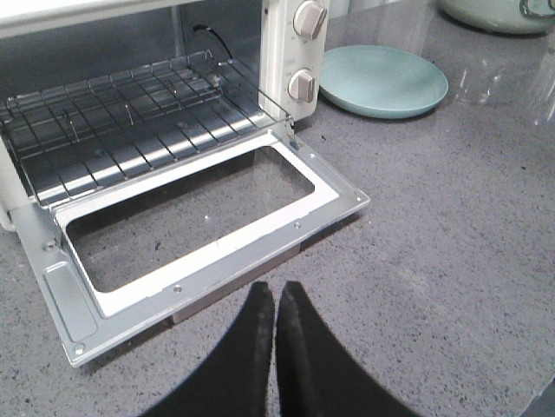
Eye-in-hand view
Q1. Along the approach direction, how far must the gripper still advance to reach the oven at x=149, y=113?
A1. Roughly 40.5 cm

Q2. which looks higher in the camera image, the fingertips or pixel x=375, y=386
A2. The fingertips

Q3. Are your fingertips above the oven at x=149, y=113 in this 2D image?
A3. No

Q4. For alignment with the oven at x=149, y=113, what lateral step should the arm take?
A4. 14.4 cm to the left

